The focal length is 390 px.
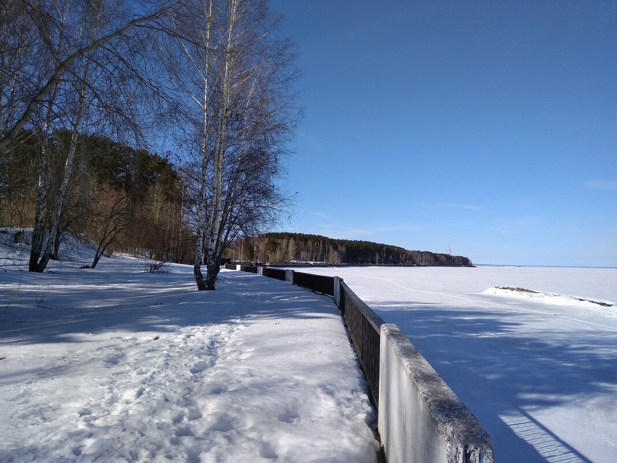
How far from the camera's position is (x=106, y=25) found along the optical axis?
238 inches

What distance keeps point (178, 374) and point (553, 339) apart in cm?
893

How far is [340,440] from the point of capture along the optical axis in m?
3.11

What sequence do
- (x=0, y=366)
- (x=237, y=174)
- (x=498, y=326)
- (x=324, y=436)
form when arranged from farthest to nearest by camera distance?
(x=237, y=174), (x=498, y=326), (x=0, y=366), (x=324, y=436)

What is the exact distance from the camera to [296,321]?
8148 millimetres

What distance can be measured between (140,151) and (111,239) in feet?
56.1

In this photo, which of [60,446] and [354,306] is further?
[354,306]

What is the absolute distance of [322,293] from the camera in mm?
14805

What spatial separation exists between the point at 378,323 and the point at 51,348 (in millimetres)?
4203

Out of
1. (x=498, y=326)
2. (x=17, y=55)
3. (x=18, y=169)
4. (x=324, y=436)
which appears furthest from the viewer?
(x=498, y=326)

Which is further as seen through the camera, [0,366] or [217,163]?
[217,163]

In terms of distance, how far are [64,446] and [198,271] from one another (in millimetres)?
9541

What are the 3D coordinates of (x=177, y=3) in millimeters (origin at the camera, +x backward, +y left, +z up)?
(-5578, 1896, 3283)

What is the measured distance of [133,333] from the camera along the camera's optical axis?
244 inches

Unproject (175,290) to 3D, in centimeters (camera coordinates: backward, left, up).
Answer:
(-1219, 418, -186)

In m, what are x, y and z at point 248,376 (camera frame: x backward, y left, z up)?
(-4.45, 0.69, -1.67)

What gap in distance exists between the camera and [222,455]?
277 cm

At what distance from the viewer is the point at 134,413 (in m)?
3.32

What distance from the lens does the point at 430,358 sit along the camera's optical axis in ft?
22.6

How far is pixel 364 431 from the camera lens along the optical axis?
3326mm

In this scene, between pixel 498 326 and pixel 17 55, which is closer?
pixel 17 55

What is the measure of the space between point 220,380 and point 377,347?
177cm

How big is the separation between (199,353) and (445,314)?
979 centimetres
